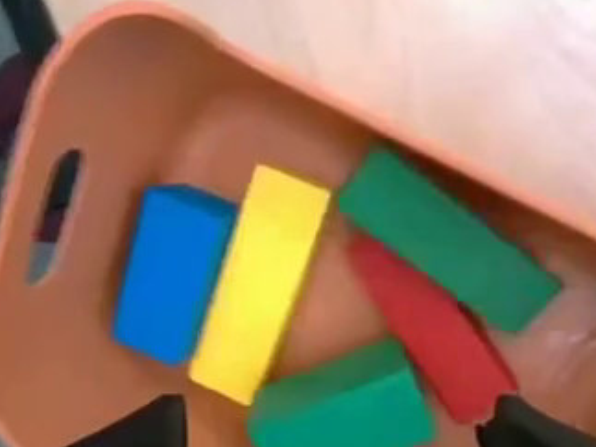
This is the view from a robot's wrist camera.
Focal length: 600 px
Question: If someone behind the camera can't find the blue block at x=168, y=270, should I say check to the right or left of the yellow block at x=264, y=279?
Answer: left

Question: If the yellow block at x=264, y=279 is struck on the side facing toward the blue block at x=168, y=270, which way does it get knocked from the camera's view, left or right?
Answer: right

Question: If every pixel's x were replaced by width minus x, which side would the orange tray at x=41, y=327 land on, right or left?
Answer: right

